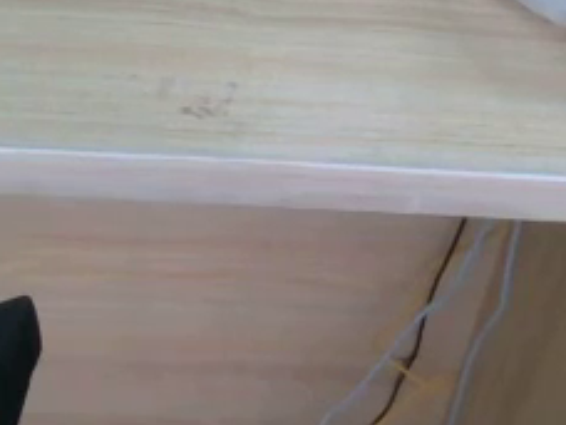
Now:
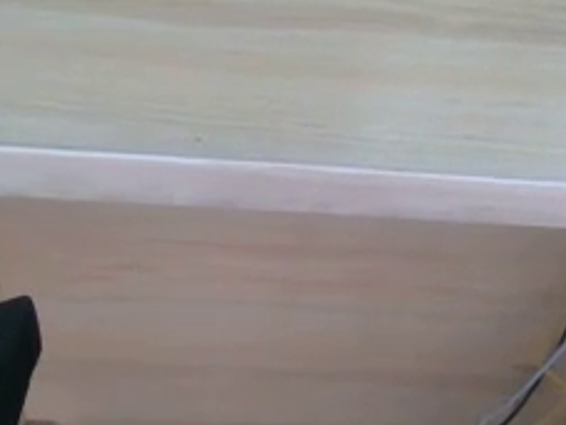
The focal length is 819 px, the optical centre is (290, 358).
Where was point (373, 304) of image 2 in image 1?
[222, 295]
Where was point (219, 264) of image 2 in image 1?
[58, 255]
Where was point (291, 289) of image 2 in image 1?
[136, 280]
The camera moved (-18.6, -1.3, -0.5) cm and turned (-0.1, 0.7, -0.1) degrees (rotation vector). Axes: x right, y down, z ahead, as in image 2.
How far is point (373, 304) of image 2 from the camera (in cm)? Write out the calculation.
In image 1: (222, 295)
Lens distortion: small
Corrected for the turn = (222, 295) rotated by (0.1, -0.7, 0.1) degrees = (212, 293)
Shift in x = 212 - 373 = -161 px
Pixels from centre = 212 - 290 = -78 px
Depth = (focal length * move right - pixels from centre * move ahead) / shift = (819 * (-18.6) - (-78) * (-0.5)) / (-161) = (-15233.4 - 39) / (-161) = -15272.4 / (-161) = 94.9 cm
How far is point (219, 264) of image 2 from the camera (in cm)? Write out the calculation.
In image 1: (58, 255)
Lens distortion: small
Corrected for the turn = (58, 255) rotated by (0.1, -0.7, 0.1) degrees = (47, 253)
Shift in x = 47 - 219 = -172 px
Pixels from centre = 47 - 290 = -243 px
Depth = (focal length * move right - pixels from centre * move ahead) / shift = (819 * (-18.6) - (-243) * (-0.5)) / (-172) = (-15233.4 - 121.5) / (-172) = -15354.9 / (-172) = 89.3 cm
